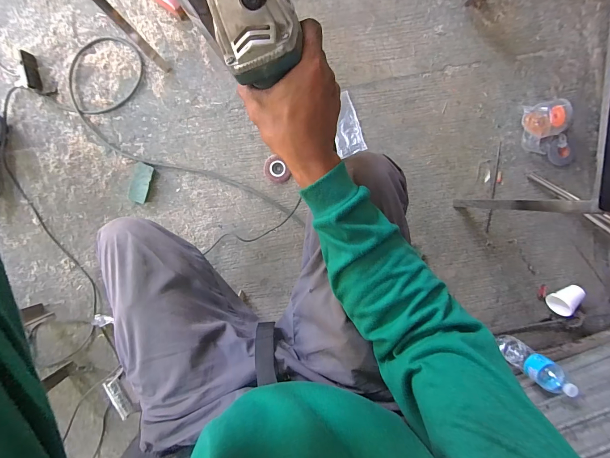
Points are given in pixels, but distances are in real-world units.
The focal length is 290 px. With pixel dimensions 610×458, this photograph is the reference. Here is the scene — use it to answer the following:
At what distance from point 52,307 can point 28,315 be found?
5.9 centimetres

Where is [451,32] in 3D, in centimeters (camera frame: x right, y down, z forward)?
(47.1, -63.3, 93.0)

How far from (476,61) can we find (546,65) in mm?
239

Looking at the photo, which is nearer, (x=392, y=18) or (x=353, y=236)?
(x=353, y=236)

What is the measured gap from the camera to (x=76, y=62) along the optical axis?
36.10 inches

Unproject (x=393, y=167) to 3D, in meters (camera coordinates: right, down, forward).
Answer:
(0.120, -0.083, 0.391)

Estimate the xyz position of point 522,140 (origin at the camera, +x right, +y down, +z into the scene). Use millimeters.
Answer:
(704, -287, 935)

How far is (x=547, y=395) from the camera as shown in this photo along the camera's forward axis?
2.851 feet

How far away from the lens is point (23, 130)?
0.929 meters

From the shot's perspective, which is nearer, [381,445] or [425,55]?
[381,445]

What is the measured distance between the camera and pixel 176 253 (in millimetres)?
512

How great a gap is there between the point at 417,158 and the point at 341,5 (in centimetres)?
54.2

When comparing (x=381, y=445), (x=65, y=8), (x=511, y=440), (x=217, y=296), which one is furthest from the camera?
(x=65, y=8)

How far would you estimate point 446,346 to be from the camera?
0.295m

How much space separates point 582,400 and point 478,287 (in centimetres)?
39.4

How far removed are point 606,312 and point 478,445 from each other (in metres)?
1.238

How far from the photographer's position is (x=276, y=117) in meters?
0.284

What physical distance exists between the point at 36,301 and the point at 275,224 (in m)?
0.853

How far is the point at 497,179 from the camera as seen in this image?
3.188 ft

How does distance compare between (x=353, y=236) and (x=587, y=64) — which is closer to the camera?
(x=353, y=236)

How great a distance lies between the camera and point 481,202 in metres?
0.982

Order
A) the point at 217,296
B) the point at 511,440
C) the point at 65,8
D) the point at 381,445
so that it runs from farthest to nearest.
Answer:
1. the point at 65,8
2. the point at 217,296
3. the point at 381,445
4. the point at 511,440

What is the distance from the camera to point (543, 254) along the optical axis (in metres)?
1.014
